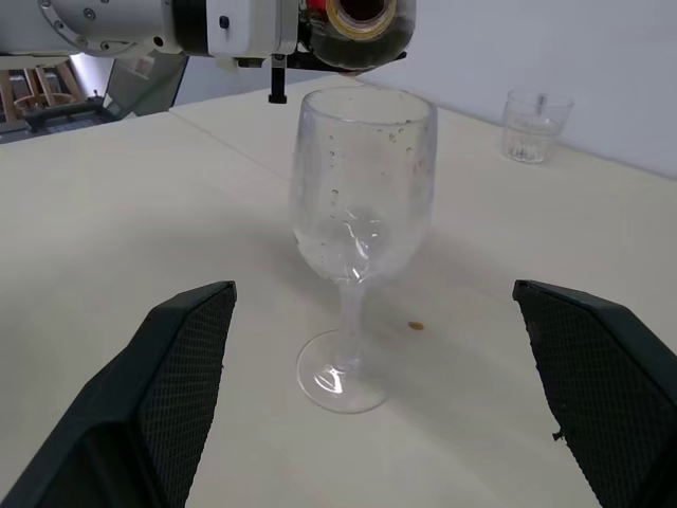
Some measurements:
### Work out how far the point at [296, 228] is from the point at [193, 403].
A) 29.4 cm
B) 14.4 cm
B) 14.4 cm

### closer one? the point at [294, 44] / the point at [48, 47]
A) the point at [48, 47]
B) the point at [294, 44]
B) the point at [294, 44]

### Next: the point at [296, 228] or the point at [421, 412], which is closer to the camera?
A) the point at [421, 412]
B) the point at [296, 228]
B) the point at [296, 228]

### Now find how far the point at [294, 44] is from the point at [112, 373].
A) 81.4 cm
B) 19.9 cm
C) 40.3 cm
B) 19.9 cm

